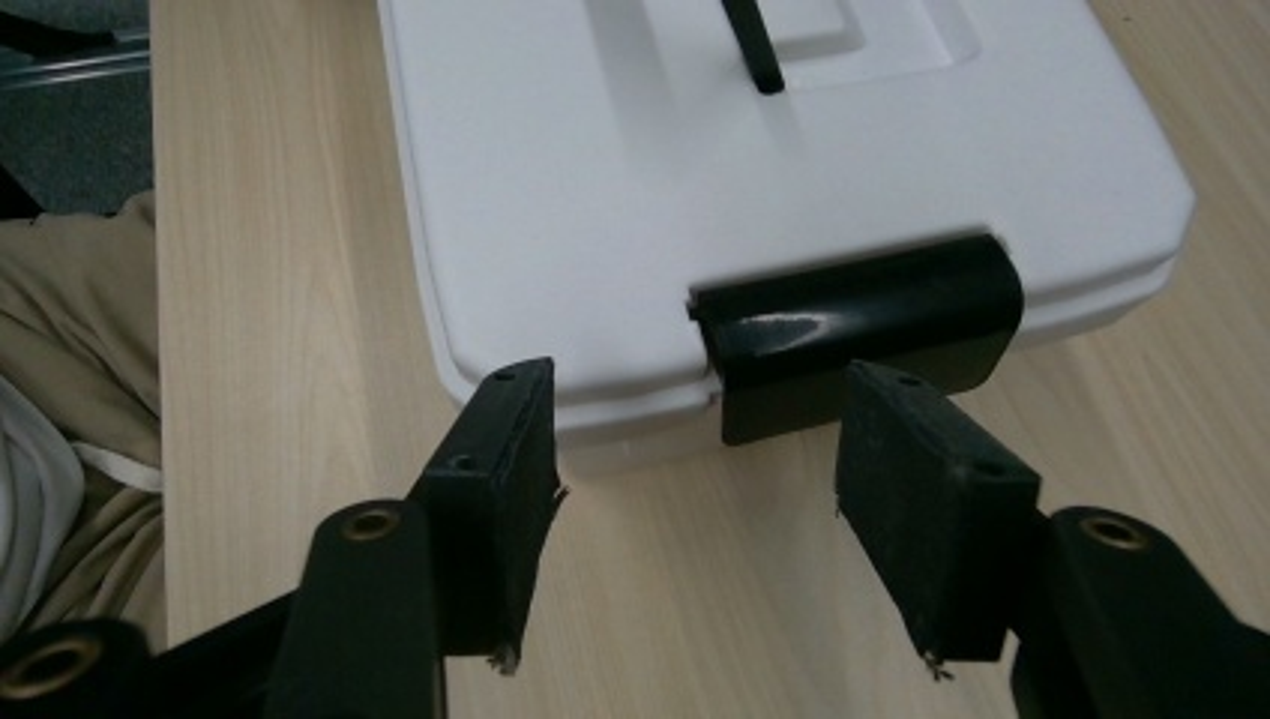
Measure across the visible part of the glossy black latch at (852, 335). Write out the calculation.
True size ≈ 6.7 cm
Edge pixels: (715, 368), (1021, 296)
Size in the image = sqrt((1021 - 715)^2 + (368 - 296)^2) = 314 px
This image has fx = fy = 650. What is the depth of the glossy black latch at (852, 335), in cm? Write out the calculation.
Distance from the camera = focal length * true size / size in the image = 650 * 6.7 / 314 = 13.9 cm
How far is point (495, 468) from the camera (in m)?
0.072
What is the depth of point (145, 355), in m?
0.369
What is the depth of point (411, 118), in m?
0.149
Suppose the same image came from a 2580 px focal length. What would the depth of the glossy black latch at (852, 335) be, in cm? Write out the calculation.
Distance from the camera = focal length * true size / size in the image = 2580 * 6.7 / 314 = 55.1 cm
